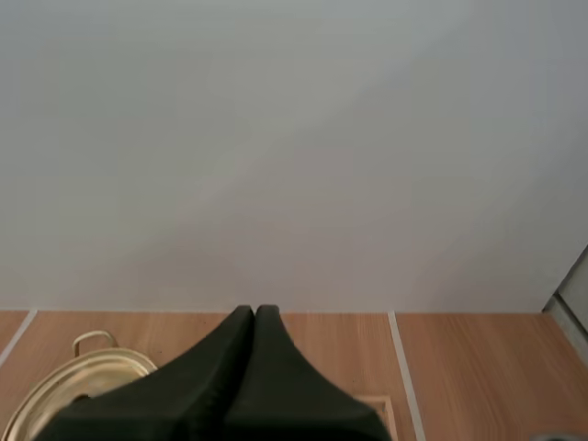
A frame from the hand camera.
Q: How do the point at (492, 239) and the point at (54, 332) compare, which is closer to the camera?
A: the point at (492, 239)
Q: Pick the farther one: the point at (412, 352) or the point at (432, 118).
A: the point at (412, 352)
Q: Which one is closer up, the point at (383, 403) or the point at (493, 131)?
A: the point at (493, 131)
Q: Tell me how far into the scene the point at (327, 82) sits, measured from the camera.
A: roughly 358 mm
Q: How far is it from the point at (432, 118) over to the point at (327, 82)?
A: roughly 121 mm
